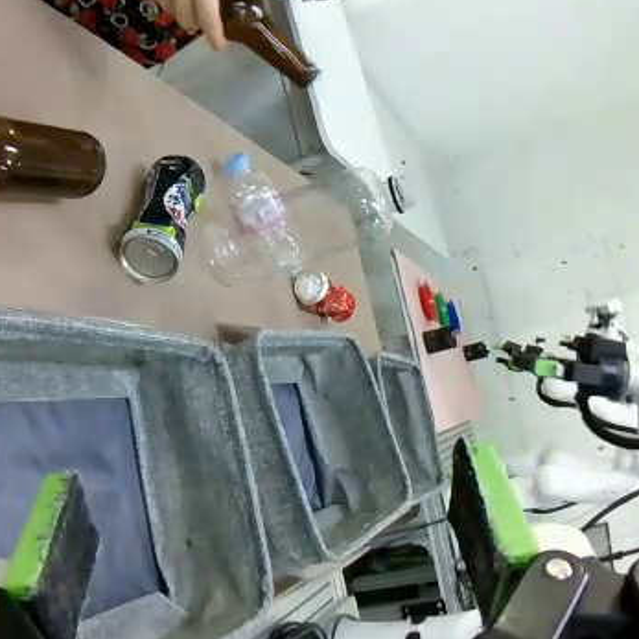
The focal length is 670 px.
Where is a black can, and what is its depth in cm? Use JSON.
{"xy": [161, 218], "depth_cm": 58.2}
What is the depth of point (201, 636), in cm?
44.2
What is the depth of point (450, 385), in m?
2.310
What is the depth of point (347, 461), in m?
0.827
